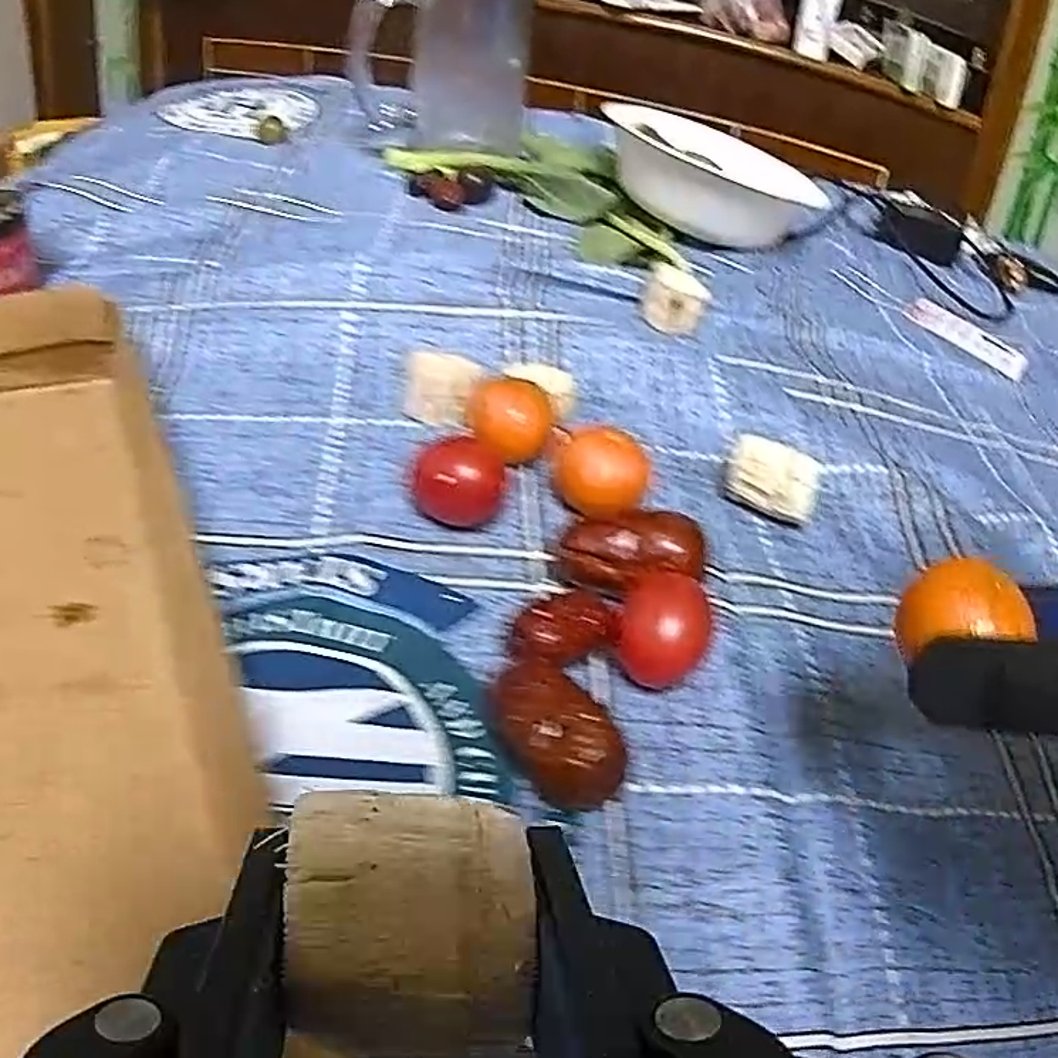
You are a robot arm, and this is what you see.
The estimated width of the pale tan cylindrical chunk at [412, 898] is 3 cm.
The white bowl lies at roughly 43 cm from the camera.
